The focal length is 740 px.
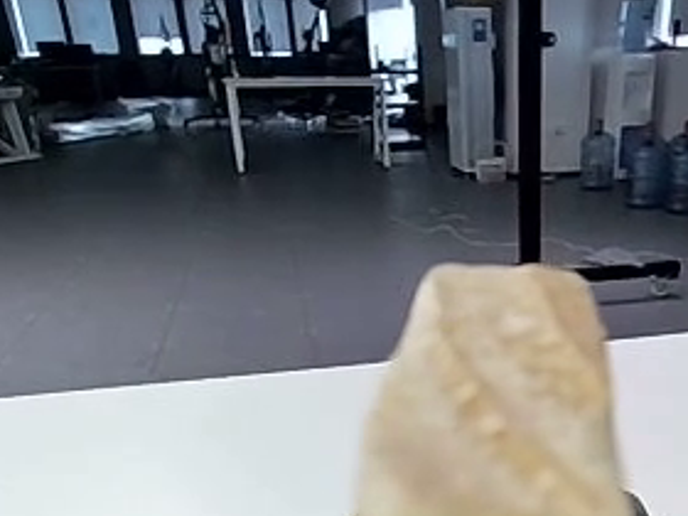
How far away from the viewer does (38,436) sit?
0.311 m

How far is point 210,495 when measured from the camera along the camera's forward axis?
0.261m

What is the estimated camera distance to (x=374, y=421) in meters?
0.056

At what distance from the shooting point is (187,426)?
310 millimetres

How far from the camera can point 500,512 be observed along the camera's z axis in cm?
4.4

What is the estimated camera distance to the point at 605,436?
0.176 ft
